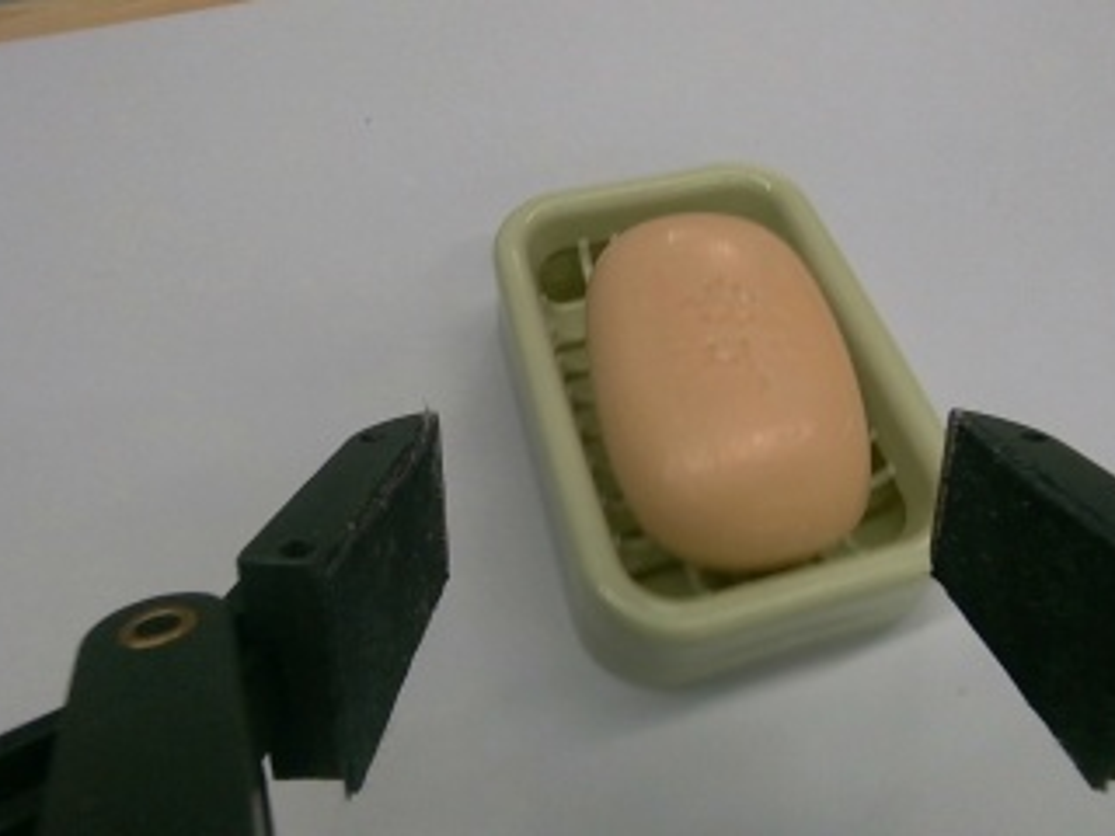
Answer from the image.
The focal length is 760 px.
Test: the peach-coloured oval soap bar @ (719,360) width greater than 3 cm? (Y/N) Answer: Y
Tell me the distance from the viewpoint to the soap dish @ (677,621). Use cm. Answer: 14.2 cm
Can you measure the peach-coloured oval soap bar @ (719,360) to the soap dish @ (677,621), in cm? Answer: 5.4 cm
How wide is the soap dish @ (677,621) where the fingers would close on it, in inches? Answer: 3.5 in
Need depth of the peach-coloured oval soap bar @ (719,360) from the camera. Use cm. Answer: 15.9 cm
